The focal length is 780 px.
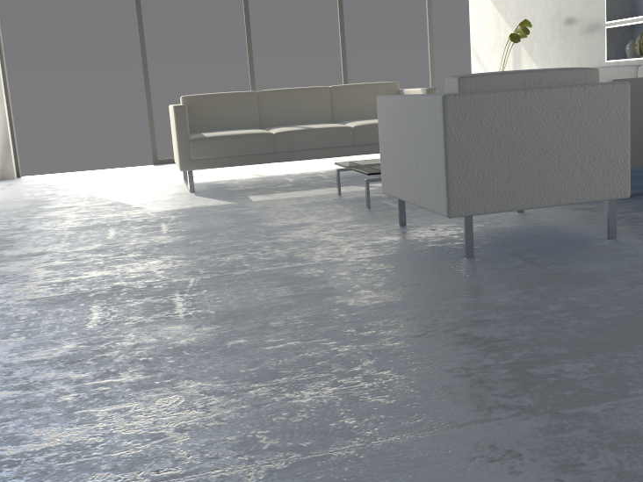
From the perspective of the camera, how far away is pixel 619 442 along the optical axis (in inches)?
53.3

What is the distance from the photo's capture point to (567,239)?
9.88 feet

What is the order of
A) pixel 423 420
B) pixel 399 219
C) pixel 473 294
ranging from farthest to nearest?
pixel 399 219 → pixel 473 294 → pixel 423 420

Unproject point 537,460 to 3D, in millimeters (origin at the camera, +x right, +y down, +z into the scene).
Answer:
(366, 373, 1317)

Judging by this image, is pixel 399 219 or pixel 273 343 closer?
pixel 273 343

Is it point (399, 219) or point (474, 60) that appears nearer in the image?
point (399, 219)

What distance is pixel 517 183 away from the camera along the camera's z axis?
2.80m

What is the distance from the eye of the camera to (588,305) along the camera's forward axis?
84.8 inches

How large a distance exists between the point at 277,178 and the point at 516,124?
3.22 meters

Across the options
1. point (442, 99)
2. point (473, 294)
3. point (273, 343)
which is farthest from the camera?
point (442, 99)

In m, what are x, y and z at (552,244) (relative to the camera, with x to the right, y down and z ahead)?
(0.88, 0.01, 2.94)

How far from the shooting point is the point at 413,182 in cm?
309

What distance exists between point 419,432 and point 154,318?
114 cm

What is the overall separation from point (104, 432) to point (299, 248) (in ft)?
5.59

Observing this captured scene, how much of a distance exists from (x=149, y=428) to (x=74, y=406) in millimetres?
240

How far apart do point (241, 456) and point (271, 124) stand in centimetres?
473

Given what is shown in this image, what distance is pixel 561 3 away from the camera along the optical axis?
18.3 ft

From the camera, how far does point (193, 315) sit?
7.72ft

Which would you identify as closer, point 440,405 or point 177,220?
point 440,405

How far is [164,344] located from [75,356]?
0.23 meters

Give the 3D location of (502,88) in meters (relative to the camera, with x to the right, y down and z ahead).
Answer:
(0.66, -0.55, 2.80)

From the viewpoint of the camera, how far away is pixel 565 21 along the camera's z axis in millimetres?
5544

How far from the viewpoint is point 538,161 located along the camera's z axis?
110 inches
